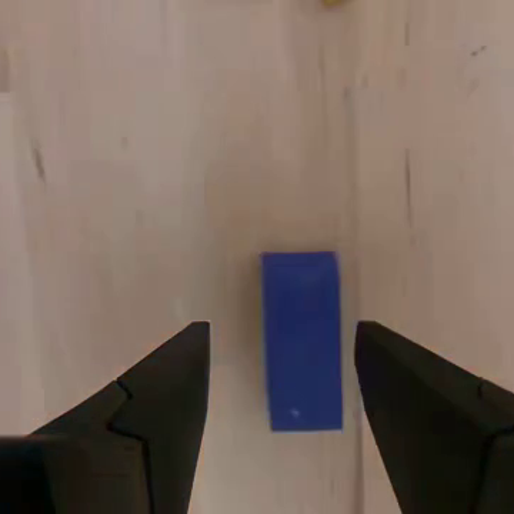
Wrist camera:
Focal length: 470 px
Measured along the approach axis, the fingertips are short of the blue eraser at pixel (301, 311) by 16 mm.
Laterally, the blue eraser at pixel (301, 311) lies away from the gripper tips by 4 mm right.
